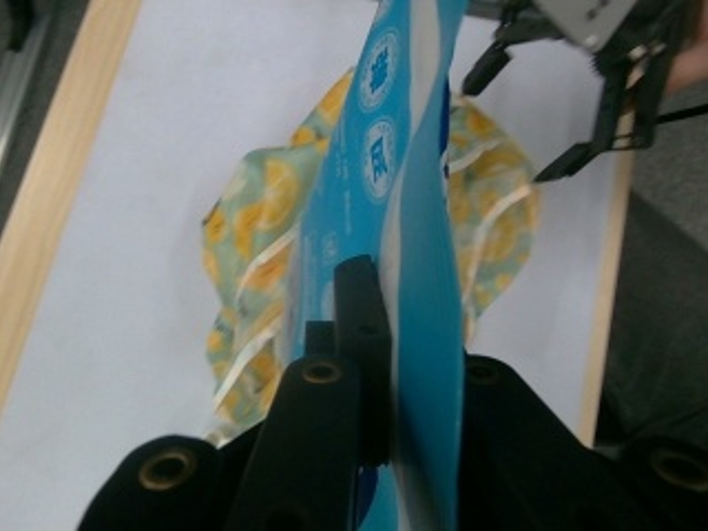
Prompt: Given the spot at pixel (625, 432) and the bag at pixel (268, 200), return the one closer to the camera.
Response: The bag at pixel (268, 200)

